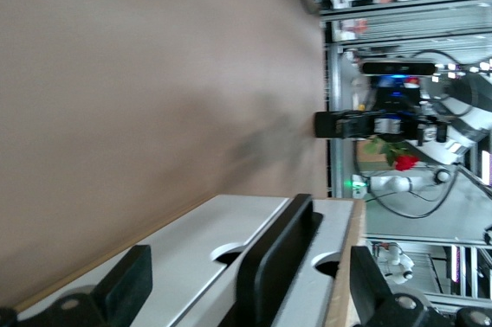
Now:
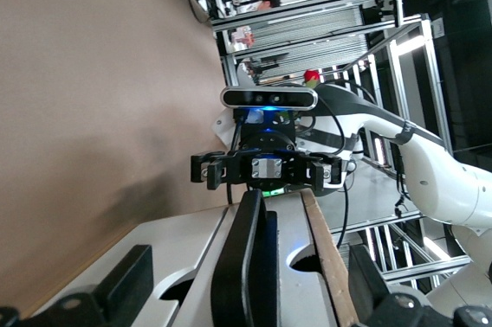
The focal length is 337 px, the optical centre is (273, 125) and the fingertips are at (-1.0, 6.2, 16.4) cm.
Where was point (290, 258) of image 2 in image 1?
[317, 258]
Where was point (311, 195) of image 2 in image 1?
[361, 208]
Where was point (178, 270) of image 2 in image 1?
[231, 242]
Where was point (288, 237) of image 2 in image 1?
[323, 240]
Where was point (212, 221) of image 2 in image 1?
[272, 208]
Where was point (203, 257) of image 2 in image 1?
[254, 238]
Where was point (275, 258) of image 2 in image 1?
[304, 255]
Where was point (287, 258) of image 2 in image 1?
[314, 258]
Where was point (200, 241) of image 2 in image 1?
[255, 224]
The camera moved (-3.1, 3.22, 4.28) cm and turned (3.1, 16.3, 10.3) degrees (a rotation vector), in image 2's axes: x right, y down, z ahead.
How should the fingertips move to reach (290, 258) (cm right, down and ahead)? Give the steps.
In image 1: (317, 258)
Lens distortion: small
Corrected for the turn = (317, 258) rotated by (-3.1, -16.3, -10.3) degrees = (246, 277)
Disparity in x = 246 - 290 = -44 px
Pixels from centre = 246 - 273 = -27 px
Depth = (focal length * move right - pixels from centre * move ahead) / disparity = (337 * (-3.1) - (-27) * 4.28) / (-44) = (-1044.7 - (-115.56)) / (-44) = -929.14 / (-44) = 21.1 cm
Right of the camera = (x - centre x) * depth / focal length = (290 - 273) * 21.1 / 337 = 1.1 cm
Down from the camera = (y - centre y) * depth / focal length = (258 - 125) * 21.1 / 337 = 8.3 cm
From the fingertips = (right, down, depth) - fingertips = (1.1, 8.3, 21.1) - (-1.0, 6.2, 16.4) = (2.1, 2.1, 4.7) cm
If I closed now, would that point be between the fingertips? no
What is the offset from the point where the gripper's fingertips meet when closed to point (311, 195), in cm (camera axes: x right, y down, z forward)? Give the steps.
In image 1: (361, 208)
Lens distortion: small
Corrected for the turn = (361, 208) rotated by (-3.1, -16.3, -10.3) degrees = (279, 216)
Disparity in x = 279 - 311 = -32 px
Pixels from centre = 279 - 273 = 6 px
Depth = (focal length * move right - pixels from centre * move ahead) / disparity = (337 * (-3.1) - 6 * 4.28) / (-32) = (-1044.7 - 25.68) / (-32) = -1070.38 / (-32) = 33.4 cm
Right of the camera = (x - centre x) * depth / focal length = (311 - 273) * 33.4 / 337 = 3.8 cm
Down from the camera = (y - centre y) * depth / focal length = (195 - 125) * 33.4 / 337 = 6.9 cm
From the fingertips = (right, down, depth) - fingertips = (3.8, 6.9, 33.4) - (-1.0, 6.2, 16.4) = (4.8, 0.7, 17.0) cm
If I closed now, would that point be between the fingertips? no
